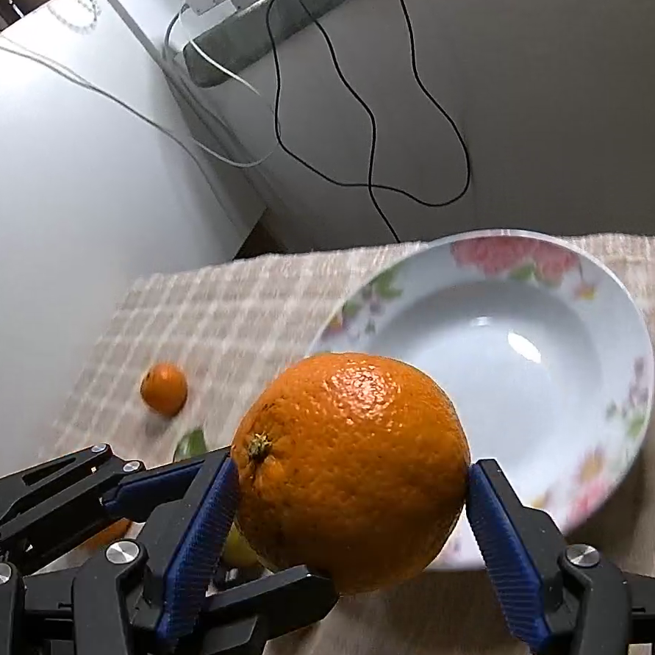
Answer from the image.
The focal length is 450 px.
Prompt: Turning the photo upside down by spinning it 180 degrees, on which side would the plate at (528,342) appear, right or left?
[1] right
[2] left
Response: 2

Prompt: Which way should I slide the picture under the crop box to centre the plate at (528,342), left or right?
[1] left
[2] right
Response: 1

